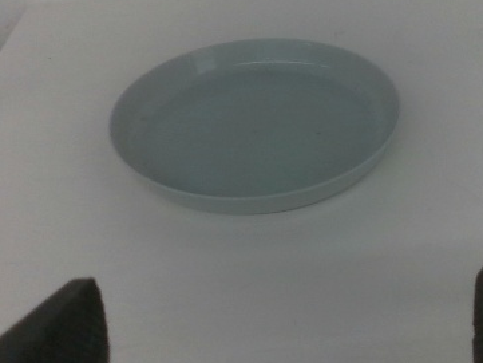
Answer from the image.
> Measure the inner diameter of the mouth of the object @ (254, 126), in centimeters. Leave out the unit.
18
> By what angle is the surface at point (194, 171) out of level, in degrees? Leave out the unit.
0
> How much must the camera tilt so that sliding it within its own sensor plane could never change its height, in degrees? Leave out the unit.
52
